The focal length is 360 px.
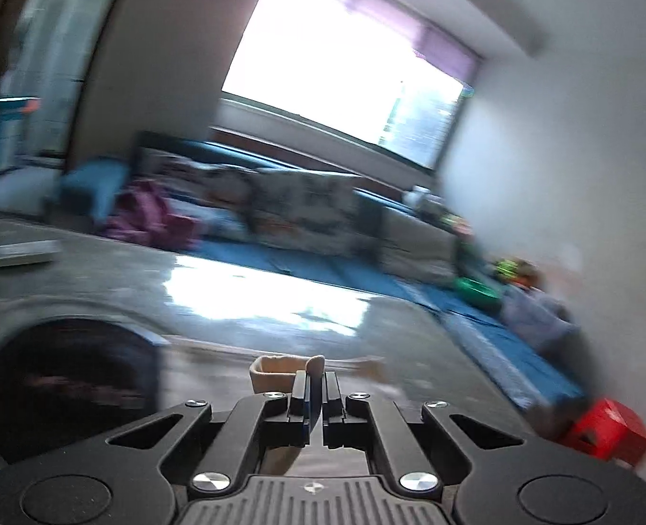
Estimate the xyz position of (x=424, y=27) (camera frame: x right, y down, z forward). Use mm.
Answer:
(900, -2117, 2568)

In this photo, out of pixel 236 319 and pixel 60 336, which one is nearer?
pixel 60 336

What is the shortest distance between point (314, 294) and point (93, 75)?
1.83 metres

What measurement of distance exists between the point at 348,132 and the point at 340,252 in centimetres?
133.1

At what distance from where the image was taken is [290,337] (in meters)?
0.48

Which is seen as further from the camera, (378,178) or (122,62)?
(378,178)

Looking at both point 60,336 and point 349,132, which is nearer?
point 60,336

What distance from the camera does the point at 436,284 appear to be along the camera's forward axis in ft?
7.27

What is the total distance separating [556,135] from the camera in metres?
2.08

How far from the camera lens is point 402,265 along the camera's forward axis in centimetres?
218.1

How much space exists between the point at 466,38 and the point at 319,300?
3176 millimetres

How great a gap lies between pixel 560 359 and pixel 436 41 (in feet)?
9.08

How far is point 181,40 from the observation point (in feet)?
5.11

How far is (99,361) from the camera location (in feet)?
0.99

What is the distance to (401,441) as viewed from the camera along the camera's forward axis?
2.88 inches

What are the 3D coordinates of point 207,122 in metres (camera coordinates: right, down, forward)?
(-0.643, -0.799, 1.825)

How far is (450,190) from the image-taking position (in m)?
3.04
